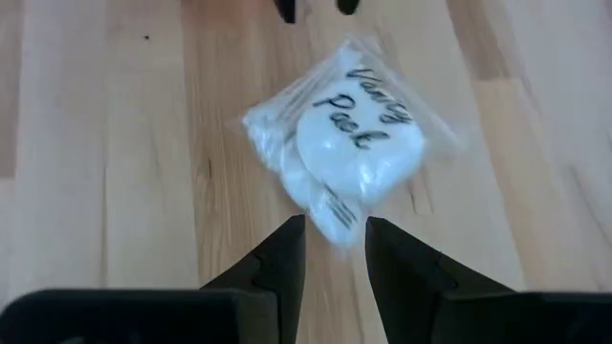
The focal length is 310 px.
Prompt: The sachet located at column 344, row 143 is the target. How far do I shift sideways and vertically to align? Reply in plain English.
Response: 0.8 cm to the right and 1.6 cm up, then it's aligned.

Prompt: What's the range from the camera to the sachet located at column 344, row 143? Answer in a sentence.
Response: The depth is 15.1 cm.

